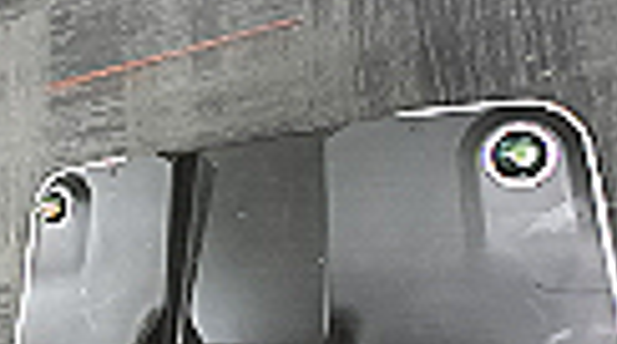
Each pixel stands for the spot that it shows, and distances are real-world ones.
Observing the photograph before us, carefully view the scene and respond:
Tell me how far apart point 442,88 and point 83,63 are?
0.745 meters

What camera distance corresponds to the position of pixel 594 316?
0.349m

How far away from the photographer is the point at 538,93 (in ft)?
2.136

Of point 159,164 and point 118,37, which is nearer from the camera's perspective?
point 159,164

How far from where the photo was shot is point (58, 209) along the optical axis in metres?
0.575

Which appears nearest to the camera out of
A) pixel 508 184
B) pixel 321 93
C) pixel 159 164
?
pixel 508 184

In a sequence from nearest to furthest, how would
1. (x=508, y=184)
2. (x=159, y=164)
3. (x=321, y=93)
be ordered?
(x=508, y=184), (x=159, y=164), (x=321, y=93)

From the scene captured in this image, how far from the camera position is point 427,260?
39.9 centimetres

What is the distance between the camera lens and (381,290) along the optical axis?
407 mm

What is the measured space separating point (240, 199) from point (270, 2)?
0.444 metres

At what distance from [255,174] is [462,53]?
15.17 inches

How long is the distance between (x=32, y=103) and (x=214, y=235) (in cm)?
72.7

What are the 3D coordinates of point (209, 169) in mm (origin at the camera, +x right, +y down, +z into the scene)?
(-123, -3, 541)

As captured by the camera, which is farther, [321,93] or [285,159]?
[321,93]

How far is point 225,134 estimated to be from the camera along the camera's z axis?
0.806 metres

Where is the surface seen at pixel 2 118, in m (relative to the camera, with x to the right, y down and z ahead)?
(-0.728, -0.127, 1.000)

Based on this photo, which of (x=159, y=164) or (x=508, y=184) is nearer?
(x=508, y=184)

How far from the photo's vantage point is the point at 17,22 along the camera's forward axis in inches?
40.13

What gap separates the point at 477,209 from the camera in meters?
0.393

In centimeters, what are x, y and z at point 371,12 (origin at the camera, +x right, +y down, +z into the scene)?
(10.3, -26.2, 74.3)

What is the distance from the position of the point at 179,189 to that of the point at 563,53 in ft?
1.830

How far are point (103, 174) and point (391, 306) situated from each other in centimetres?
40.0

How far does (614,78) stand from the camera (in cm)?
62.3
